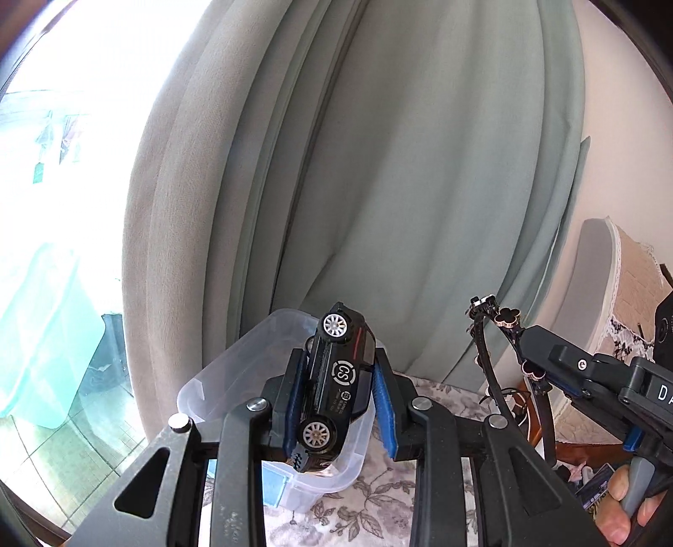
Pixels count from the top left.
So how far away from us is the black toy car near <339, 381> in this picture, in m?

Approx. 0.095 metres

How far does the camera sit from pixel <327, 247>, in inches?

Approx. 21.4 inches

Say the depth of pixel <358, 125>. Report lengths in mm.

Approx. 426 millimetres

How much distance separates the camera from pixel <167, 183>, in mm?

Approx. 190 millimetres

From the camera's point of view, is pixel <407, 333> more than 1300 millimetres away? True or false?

False

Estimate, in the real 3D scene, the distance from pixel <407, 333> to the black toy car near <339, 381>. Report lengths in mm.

Approx. 524 millimetres

